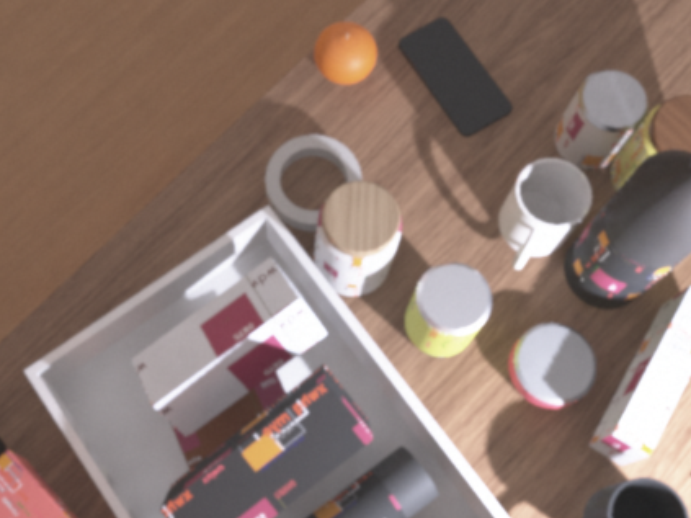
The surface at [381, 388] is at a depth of 109.5 cm.
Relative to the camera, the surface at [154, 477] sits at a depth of 105.7 cm.
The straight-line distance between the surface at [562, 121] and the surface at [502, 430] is 34.7 cm.
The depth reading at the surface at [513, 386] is 111.2 cm.
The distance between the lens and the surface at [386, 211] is 100.7 cm.
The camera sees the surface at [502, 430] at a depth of 109.7 cm.
